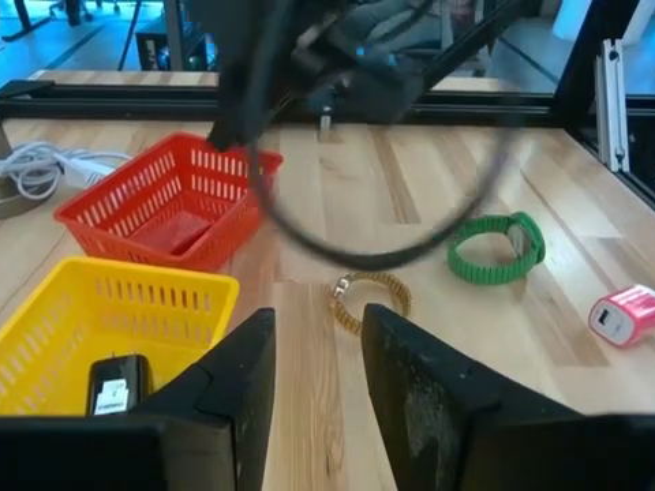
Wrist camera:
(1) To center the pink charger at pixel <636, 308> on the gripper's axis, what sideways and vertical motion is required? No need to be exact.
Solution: Right by 22 cm, then down by 8 cm.
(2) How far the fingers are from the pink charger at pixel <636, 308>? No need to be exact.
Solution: 28 cm.
